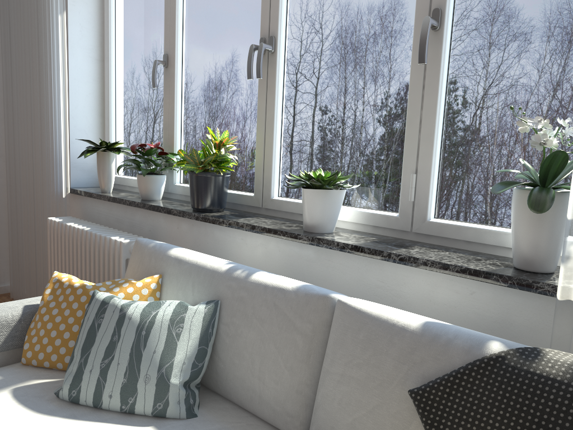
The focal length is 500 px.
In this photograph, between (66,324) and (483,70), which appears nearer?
(483,70)

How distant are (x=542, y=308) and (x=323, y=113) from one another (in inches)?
44.6

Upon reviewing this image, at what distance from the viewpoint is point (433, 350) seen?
112 centimetres

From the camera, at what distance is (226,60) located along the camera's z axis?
7.93ft

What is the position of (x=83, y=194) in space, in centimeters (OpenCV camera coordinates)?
(-121, -17, 295)

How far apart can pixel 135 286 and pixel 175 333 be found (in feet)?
1.17

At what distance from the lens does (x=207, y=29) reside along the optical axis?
250cm

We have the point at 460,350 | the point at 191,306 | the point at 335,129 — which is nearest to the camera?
the point at 460,350

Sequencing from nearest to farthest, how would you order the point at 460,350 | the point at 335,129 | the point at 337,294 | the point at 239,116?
1. the point at 460,350
2. the point at 337,294
3. the point at 335,129
4. the point at 239,116

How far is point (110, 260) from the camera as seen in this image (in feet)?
7.79

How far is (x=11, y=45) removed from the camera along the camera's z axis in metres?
3.42

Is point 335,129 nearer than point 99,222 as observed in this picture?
Yes

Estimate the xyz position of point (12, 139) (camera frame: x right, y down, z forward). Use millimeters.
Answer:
(-1946, -600, 3524)

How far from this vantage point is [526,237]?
133 cm

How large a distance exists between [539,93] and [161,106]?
2010 millimetres

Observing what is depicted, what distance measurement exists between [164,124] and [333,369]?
1.91 m

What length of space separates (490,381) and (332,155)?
1189 mm

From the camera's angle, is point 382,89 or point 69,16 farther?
point 69,16

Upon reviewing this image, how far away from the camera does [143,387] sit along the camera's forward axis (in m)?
1.41

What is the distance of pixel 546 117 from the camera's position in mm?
1465

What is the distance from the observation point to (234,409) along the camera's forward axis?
1.49m

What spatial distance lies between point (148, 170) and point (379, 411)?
1.76 m

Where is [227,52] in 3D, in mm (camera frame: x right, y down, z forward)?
(-286, -830, 2406)
